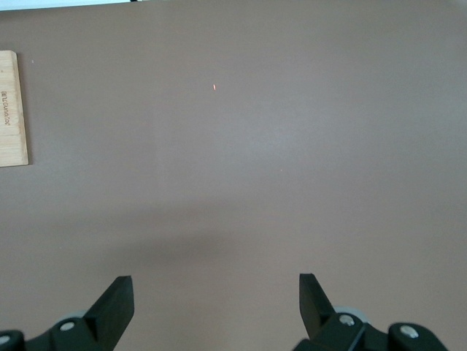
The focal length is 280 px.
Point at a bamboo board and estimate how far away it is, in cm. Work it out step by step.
Location: (11, 110)
Opposite edges: (14, 52), (14, 165)
Size in pixels = 165 − 52 = 113 px
True size ≈ 24.1 cm
Distance from the camera = focal length × true size ÷ size in pixels = 280 × 24.1 ÷ 113 = 59.7 cm
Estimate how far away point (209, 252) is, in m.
0.631
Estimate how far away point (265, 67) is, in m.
0.615
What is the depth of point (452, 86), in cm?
62.3
